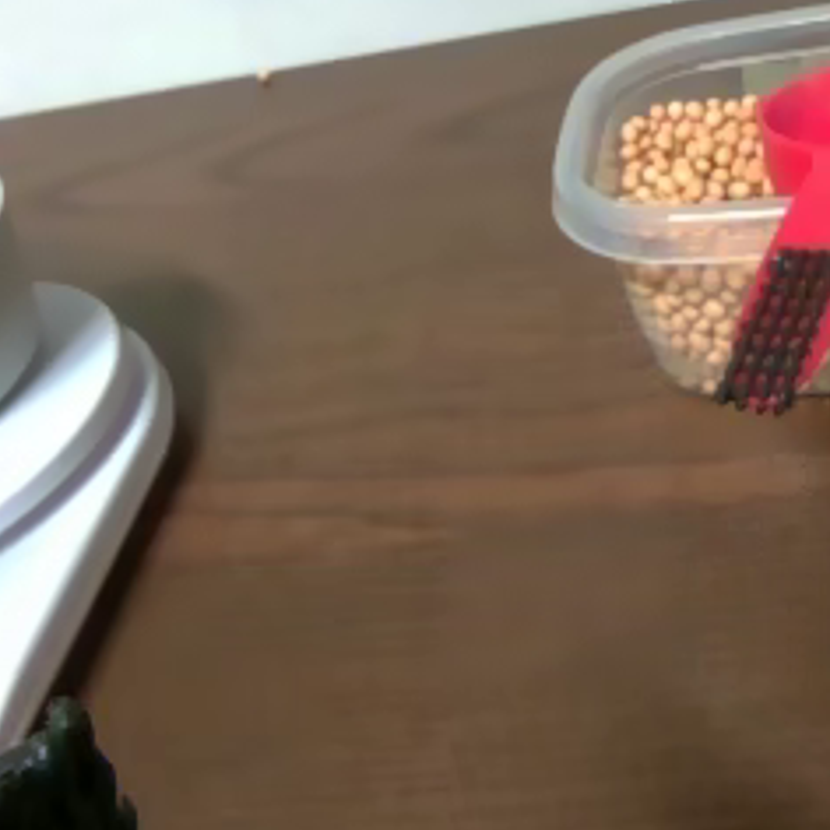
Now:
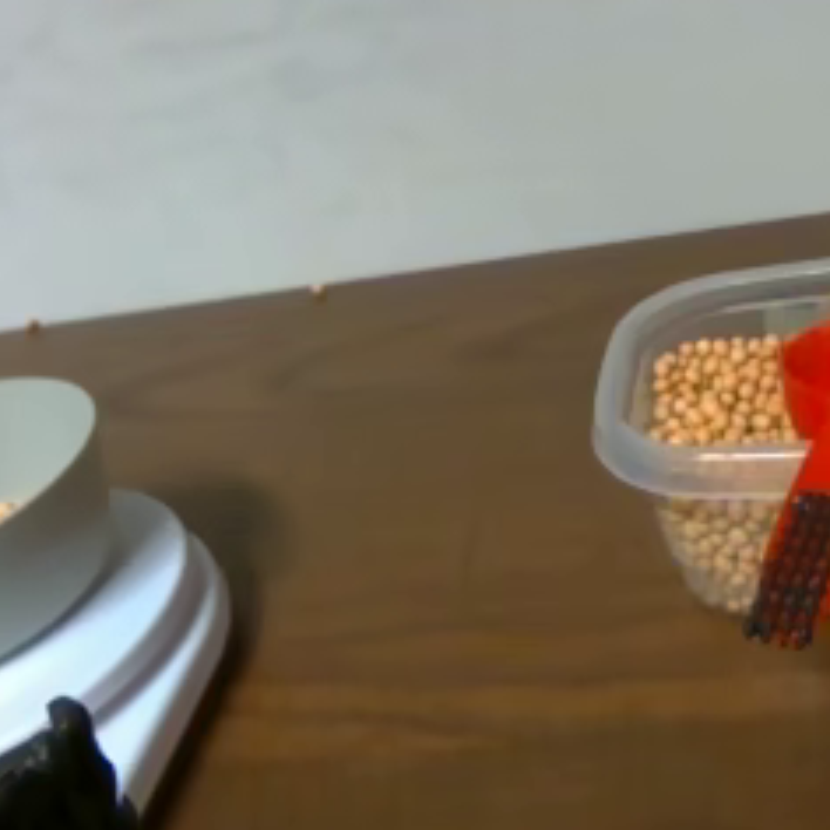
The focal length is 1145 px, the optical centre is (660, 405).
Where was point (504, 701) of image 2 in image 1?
[468, 493]
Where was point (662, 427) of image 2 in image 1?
[631, 195]
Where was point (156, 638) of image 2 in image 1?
[91, 435]
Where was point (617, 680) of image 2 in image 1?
[587, 468]
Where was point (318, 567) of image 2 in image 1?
[268, 363]
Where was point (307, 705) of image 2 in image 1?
[260, 502]
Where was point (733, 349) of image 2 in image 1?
[708, 112]
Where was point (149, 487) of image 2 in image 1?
[81, 282]
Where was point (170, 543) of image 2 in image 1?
[103, 337]
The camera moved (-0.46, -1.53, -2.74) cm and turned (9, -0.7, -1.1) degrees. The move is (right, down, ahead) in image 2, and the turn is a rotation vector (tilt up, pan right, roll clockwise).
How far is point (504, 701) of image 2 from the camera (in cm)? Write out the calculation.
Same point in image 1: (468, 493)
Lens distortion: small
With the camera's turn undone = (468, 493) rotated by (-9, 0.7, 1.1) degrees = (474, 674)
Shift in x = 474 - 504 = -30 px
Pixels from centre = 474 - 660 = -186 px
Depth = (focal length * move right - pixels from centre * move ahead) / shift = (1145 * (-0.46) - (-186) * (-2.74)) / (-30) = (-526.7 - 509.64) / (-30) = -1036.34 / (-30) = 34.5 cm
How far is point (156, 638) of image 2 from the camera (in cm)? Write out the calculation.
Same point in image 1: (91, 435)
Lens distortion: small
With the camera's turn undone = (91, 435) rotated by (-9, 0.7, 1.1) degrees = (97, 605)
Shift in x = 97 - 156 = -59 px
Pixels from centre = 97 - 660 = -563 px
Depth = (focal length * move right - pixels from centre * move ahead) / shift = (1145 * (-0.46) - (-563) * (-2.74)) / (-59) = (-526.7 - 1542.62) / (-59) = -2069.32 / (-59) = 35.1 cm
